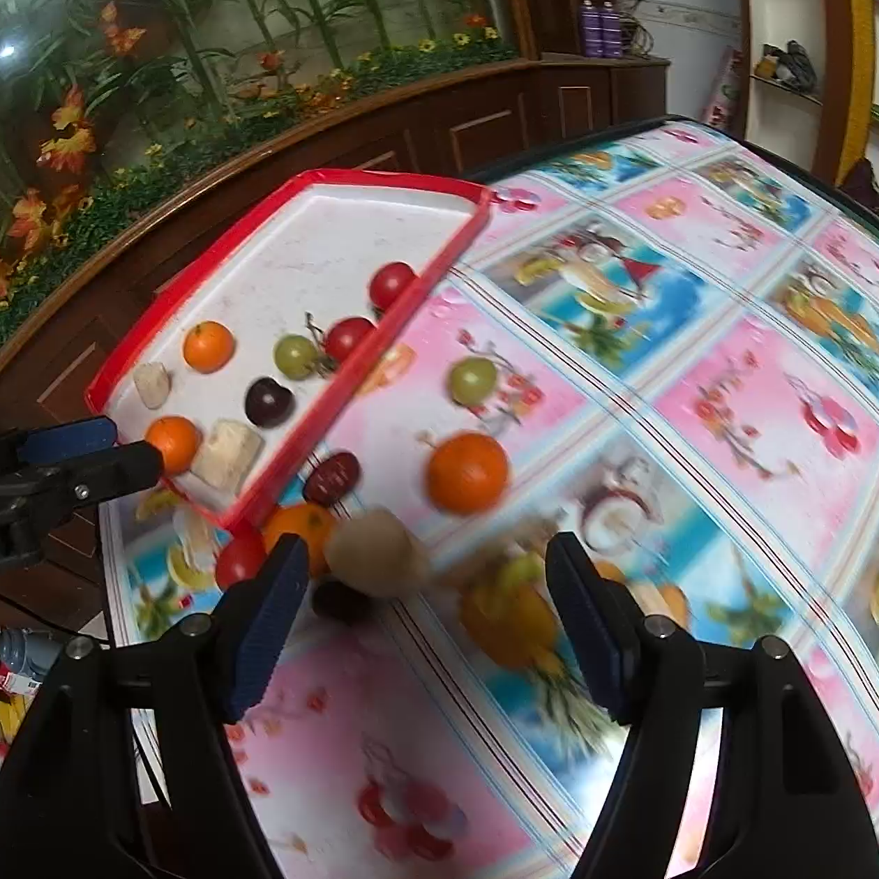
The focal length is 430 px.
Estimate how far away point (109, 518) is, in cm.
21.4
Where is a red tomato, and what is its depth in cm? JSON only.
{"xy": [240, 559], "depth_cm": 16.7}
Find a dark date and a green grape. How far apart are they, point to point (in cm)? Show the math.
Dark date: pixel (333, 476), depth ≈ 19.3 cm
Green grape: pixel (474, 381), depth ≈ 20.5 cm
Difference in the image plane ≈ 7.9 cm
Depth difference = 20.5 − 19.3 = 1.2 cm
Total distance = √(difference in the image plane² + depth difference²) = √(7.9² + 1.2²) = 8.0 cm
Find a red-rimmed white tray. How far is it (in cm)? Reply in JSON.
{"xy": [361, 363], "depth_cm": 22.0}
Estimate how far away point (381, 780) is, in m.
0.127
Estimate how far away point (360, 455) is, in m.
0.215
